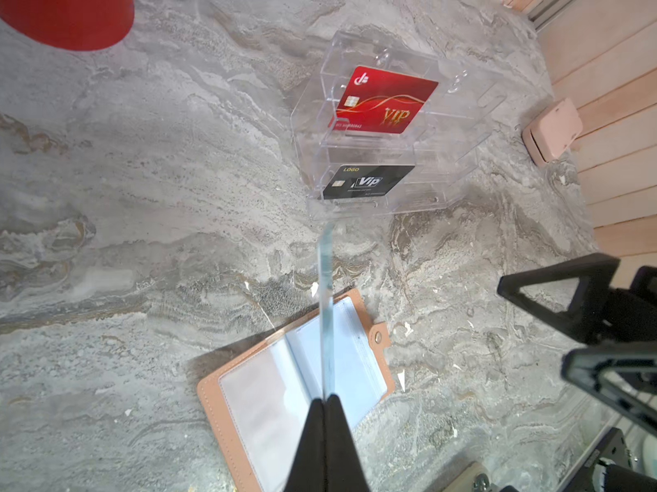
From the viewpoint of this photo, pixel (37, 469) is 0.16 m away.
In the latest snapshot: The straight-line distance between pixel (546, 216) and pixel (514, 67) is 0.26 m.
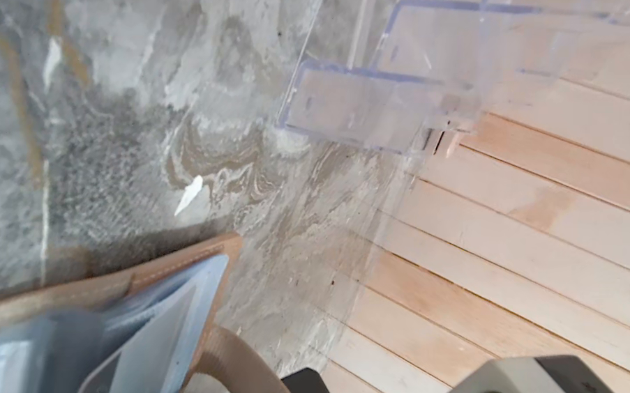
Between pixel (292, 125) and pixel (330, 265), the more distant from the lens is pixel (330, 265).
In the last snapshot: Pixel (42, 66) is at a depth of 0.07 m.
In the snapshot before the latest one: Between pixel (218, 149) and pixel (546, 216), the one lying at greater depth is pixel (546, 216).
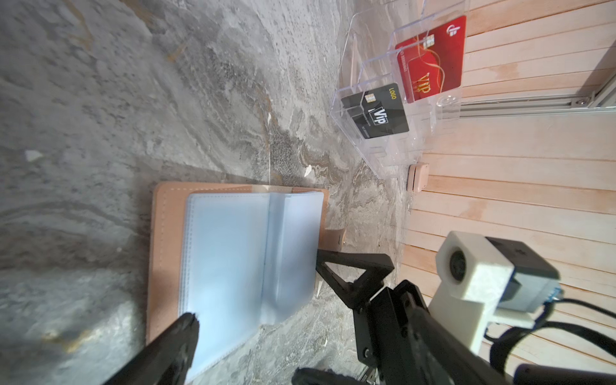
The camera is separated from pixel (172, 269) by 0.10 m.
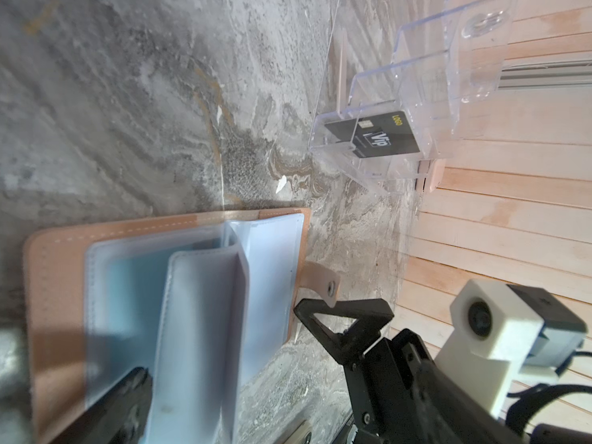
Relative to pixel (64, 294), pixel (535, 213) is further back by 0.56 m.
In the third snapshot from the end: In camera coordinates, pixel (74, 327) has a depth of 0.09 m.
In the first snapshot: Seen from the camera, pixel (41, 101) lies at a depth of 0.19 m.
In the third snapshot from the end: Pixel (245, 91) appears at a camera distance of 0.14 m.
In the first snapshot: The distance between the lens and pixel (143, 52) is 0.23 m.
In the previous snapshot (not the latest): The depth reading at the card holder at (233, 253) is 0.13 m.
